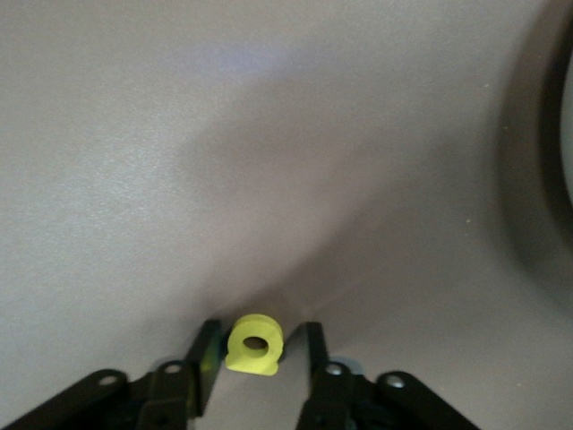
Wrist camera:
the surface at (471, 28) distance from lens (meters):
0.140
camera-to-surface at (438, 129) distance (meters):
0.146
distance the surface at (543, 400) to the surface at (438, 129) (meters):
0.148
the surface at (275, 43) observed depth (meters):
0.138
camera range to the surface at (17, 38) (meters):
0.133
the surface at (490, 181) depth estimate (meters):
0.151
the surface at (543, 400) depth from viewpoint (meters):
0.173
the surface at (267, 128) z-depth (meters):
0.143
